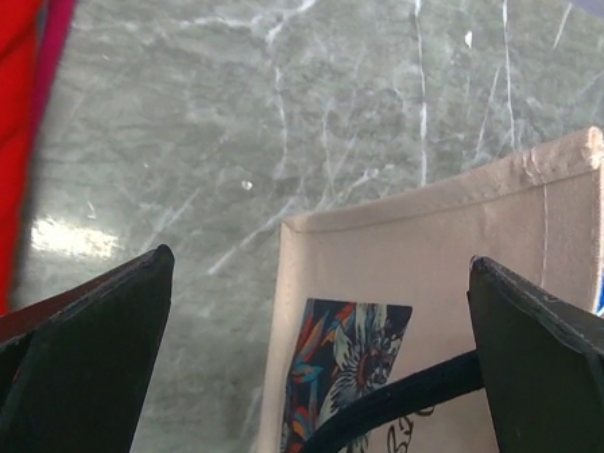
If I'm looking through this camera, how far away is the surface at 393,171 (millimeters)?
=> approx. 424 millimeters
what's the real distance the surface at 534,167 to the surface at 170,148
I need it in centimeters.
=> approx. 26 centimeters
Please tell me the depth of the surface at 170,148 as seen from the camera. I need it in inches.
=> approx. 14 inches
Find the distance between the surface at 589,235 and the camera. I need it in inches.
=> approx. 6 inches
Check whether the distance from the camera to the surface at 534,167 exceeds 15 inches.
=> no
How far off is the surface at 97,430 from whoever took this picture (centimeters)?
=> approx. 11 centimeters
